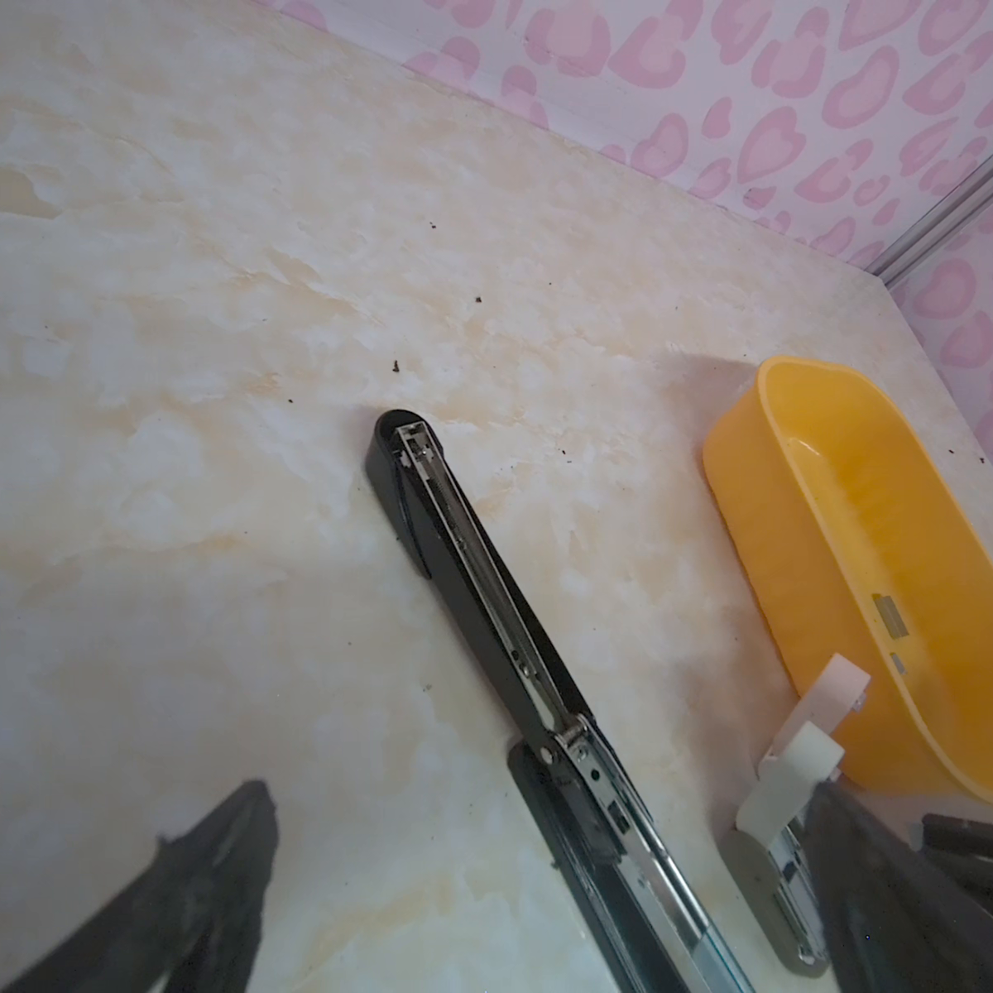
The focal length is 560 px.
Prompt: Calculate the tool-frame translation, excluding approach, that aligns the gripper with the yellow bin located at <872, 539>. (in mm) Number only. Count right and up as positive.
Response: [+259, -128]

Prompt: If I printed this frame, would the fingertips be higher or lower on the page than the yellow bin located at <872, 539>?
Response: lower

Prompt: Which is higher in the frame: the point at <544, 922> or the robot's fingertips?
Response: the robot's fingertips

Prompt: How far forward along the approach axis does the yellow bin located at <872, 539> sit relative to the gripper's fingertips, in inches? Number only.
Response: 11.6

